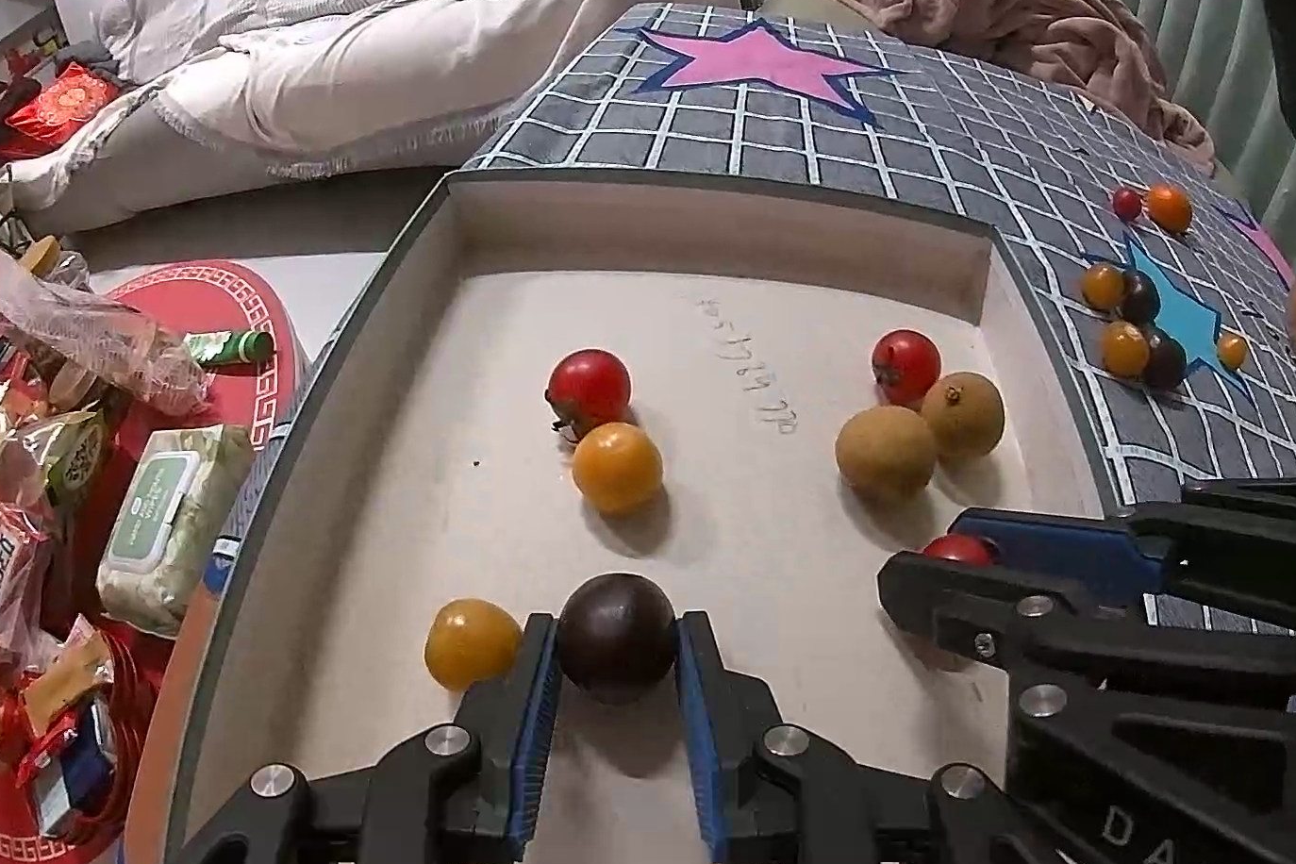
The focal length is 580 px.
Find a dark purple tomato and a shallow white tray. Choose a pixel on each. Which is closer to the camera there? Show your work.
Dark purple tomato: pixel (617, 639), depth ≈ 10.5 cm
Shallow white tray: pixel (706, 199), depth ≈ 18.4 cm
Depths: 10.5 < 18.4
Closer to the camera: dark purple tomato
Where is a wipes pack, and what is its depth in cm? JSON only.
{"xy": [170, 516], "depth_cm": 30.6}
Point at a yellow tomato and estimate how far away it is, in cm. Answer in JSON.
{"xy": [473, 641], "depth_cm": 11.2}
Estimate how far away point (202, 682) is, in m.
0.094
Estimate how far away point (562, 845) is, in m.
0.106
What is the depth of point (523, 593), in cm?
13.7
